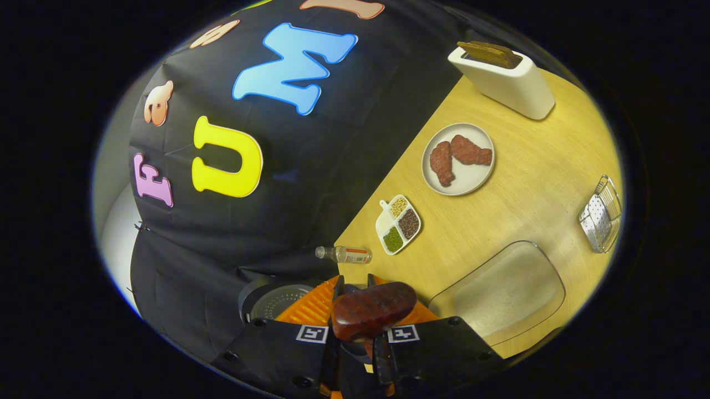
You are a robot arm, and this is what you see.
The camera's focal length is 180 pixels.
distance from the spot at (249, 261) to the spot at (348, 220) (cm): 63
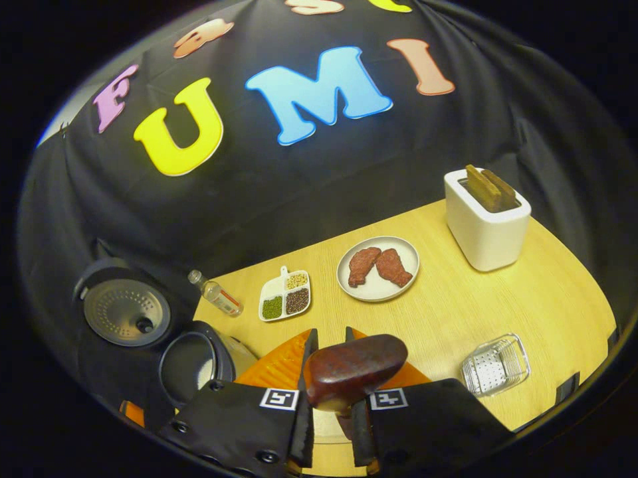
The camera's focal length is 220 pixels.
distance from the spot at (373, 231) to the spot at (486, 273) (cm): 36
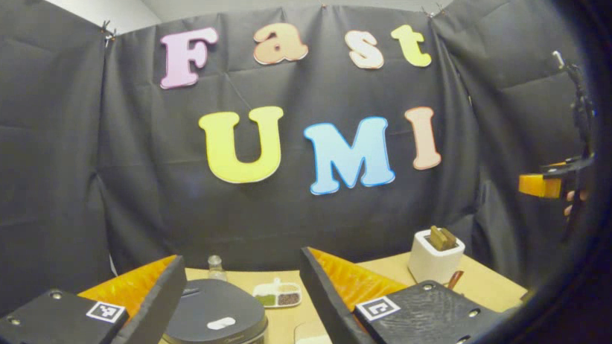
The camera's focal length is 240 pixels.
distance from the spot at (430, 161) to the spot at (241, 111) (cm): 93
